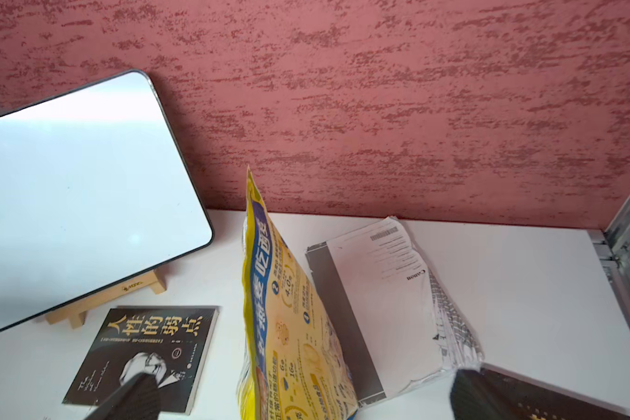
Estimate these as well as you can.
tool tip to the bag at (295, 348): 0.214 metres
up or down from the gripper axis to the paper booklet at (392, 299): down
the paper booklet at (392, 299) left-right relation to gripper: right
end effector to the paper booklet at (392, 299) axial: 0.317 metres
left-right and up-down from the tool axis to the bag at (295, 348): left: 0.007 metres, down: 0.154 metres
